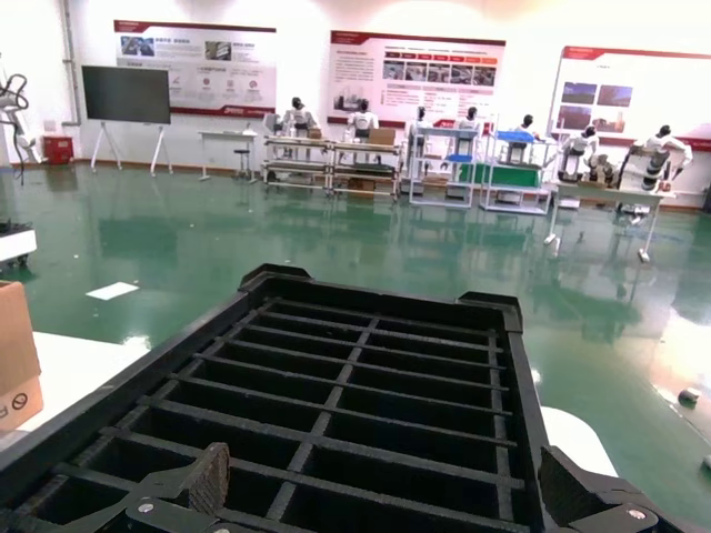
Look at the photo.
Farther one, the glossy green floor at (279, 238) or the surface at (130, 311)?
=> The glossy green floor at (279, 238).
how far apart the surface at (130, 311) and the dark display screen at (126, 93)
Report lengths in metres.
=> 5.04 m.
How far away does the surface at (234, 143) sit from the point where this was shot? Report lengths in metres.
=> 6.44 m.
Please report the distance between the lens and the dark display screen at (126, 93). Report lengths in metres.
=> 6.15 m.
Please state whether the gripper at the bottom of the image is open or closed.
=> The gripper is open, with its two fingers set well apart.
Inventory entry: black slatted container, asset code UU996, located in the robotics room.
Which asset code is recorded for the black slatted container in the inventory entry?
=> The recorded asset code is UU996.
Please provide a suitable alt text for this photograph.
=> A black slatted container stands before a robot gripper in a room with a glossy green floor, workstations and wall posters.
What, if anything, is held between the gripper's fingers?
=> Nothing is held.
